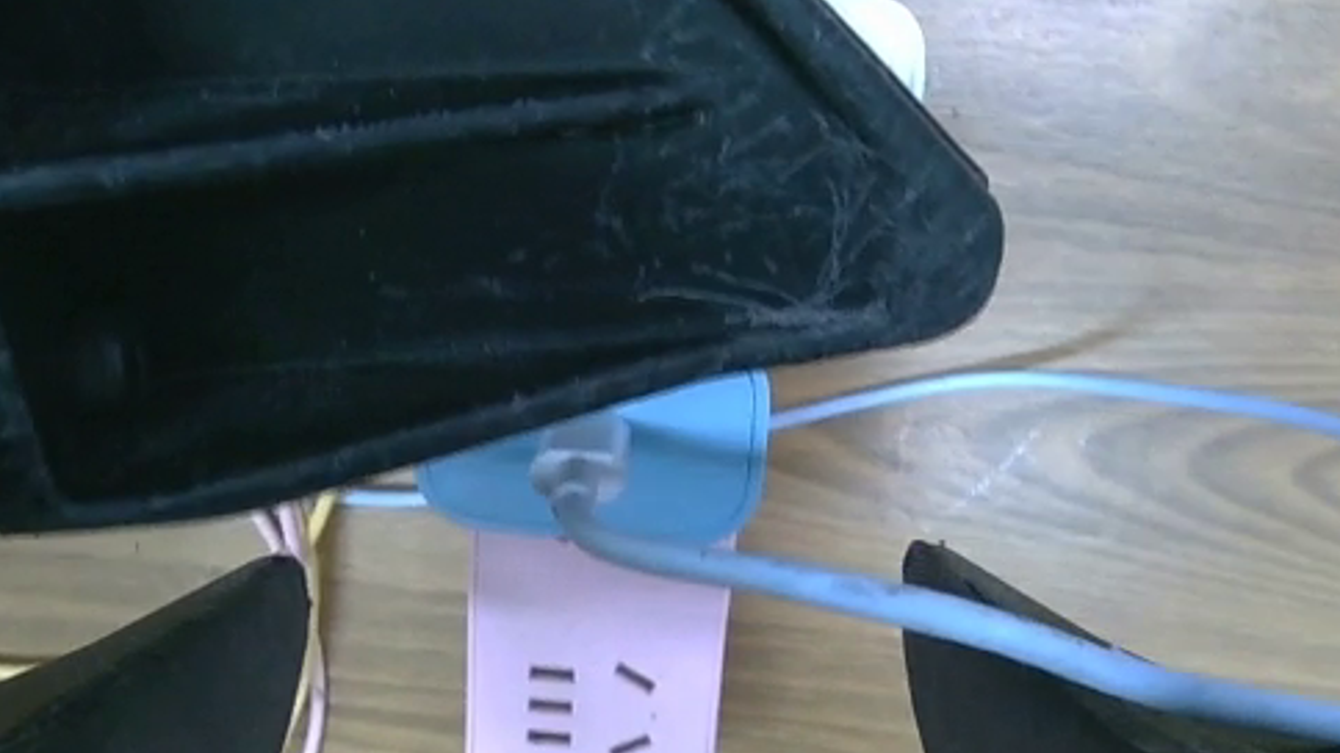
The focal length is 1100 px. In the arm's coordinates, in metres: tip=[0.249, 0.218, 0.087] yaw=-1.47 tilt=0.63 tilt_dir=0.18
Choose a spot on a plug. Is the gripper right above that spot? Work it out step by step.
Plug: pixel (582, 460)
Going straight down, the gripper lands at: (631, 462)
Error right in the image ≈ 0.000 m
Error up in the image ≈ 0.023 m
Image right, in the arm's axes = (cos(yaw), sin(yaw)) = (cos(-1.47), sin(-1.47)) = (0.101, -0.995)
Image up, in the arm's axes = (-sin(yaw), cos(yaw)) = (0.995, 0.101)
Move = error right × image right + error up × image up = 0.000 × (0.101, -0.995) + 0.023 × (0.995, 0.101) = (0.023, 0.002) m
New position = tip + move = (0.249, 0.218) + (0.023, 0.002) = (0.272, 0.220) m
Distance to move = √(0.023² + 0.002²) = 0.023 m
Lined up (within 0.02 m)? 0.023 ≥ 0.02, so no
